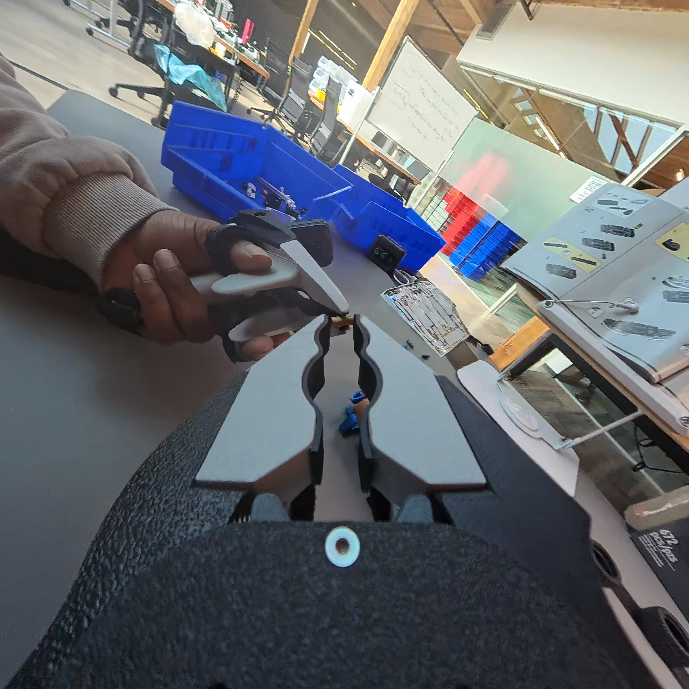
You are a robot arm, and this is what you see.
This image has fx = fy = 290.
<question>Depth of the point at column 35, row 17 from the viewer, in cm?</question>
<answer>249.0 centimetres.</answer>
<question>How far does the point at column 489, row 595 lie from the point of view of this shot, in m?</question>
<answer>0.044 metres.</answer>
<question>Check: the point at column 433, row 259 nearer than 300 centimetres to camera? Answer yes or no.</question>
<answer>No.</answer>
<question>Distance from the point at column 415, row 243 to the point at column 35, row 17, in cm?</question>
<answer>421.2 centimetres.</answer>
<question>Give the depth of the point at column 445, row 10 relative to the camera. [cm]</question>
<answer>496.8 centimetres.</answer>
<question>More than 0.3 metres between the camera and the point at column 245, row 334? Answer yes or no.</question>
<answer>No.</answer>
